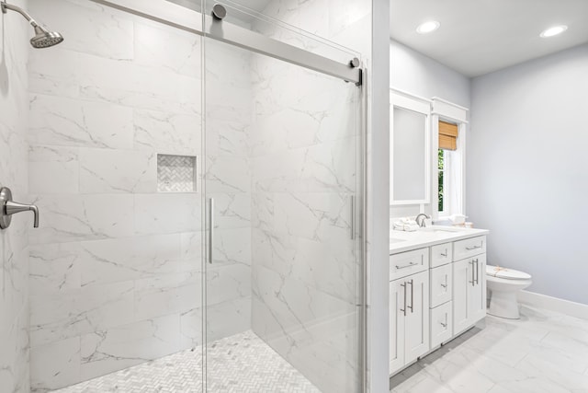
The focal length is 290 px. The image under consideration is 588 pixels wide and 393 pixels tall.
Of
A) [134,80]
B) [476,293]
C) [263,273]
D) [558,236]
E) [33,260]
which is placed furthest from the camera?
[558,236]

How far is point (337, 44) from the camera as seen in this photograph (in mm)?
1479

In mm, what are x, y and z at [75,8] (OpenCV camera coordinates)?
(-1338, -1149, 1758)

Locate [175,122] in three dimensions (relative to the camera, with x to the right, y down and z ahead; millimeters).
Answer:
(-857, -533, 2080)

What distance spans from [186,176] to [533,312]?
364 centimetres

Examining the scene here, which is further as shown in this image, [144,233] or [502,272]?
[502,272]

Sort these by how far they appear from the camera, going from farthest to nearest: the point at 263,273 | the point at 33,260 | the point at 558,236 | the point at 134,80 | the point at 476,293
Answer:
the point at 558,236 > the point at 476,293 > the point at 134,80 > the point at 33,260 > the point at 263,273

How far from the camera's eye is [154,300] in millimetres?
2016

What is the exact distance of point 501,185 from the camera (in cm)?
334

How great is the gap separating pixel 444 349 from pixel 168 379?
2.01 m

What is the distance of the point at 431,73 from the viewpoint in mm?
3031

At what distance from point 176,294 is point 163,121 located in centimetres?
125

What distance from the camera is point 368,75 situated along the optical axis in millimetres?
1508

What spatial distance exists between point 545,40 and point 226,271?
356 centimetres

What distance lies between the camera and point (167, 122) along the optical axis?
205cm

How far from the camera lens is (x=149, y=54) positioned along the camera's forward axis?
6.48 ft

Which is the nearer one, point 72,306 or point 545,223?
point 72,306

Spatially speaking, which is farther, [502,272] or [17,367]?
[502,272]

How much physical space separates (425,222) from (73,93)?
302cm

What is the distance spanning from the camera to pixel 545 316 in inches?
113

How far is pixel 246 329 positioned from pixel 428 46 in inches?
117

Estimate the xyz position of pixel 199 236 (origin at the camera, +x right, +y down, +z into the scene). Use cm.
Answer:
(-71, 30, 218)

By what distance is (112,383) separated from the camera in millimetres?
1786
